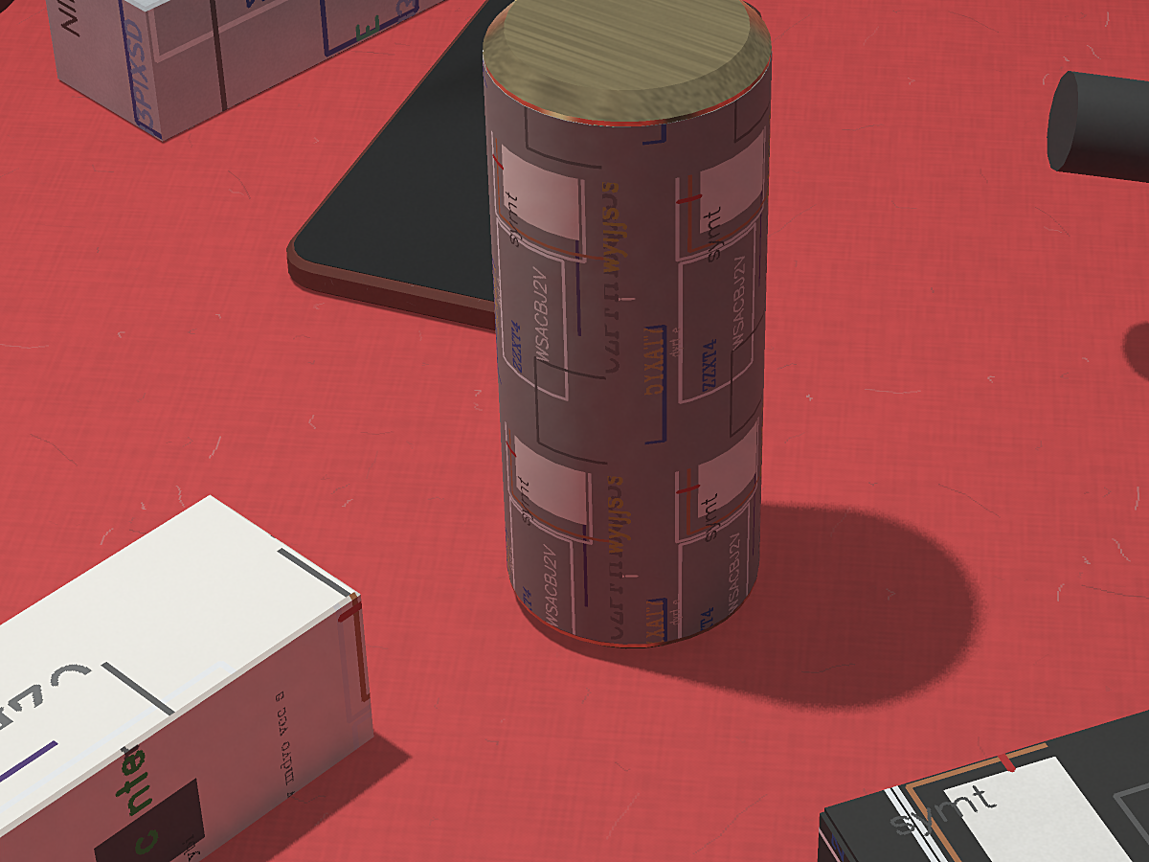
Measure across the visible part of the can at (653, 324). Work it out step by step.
True size ≈ 5.2 cm
Edge pixels: (495, 324), (764, 324)
Size in pixels = 764 - 495 = 269 px
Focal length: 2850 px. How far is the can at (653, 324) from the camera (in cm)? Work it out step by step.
Depth = focal length × true size / size in pixels = 2850 × 5.2 / 269 = 55.1 cm
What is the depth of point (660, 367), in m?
0.537
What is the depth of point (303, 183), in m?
0.724
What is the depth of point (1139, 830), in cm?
51.8
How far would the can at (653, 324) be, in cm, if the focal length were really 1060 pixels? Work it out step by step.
Depth = focal length × true size / size in pixels = 1060 × 5.2 / 269 = 20.5 cm
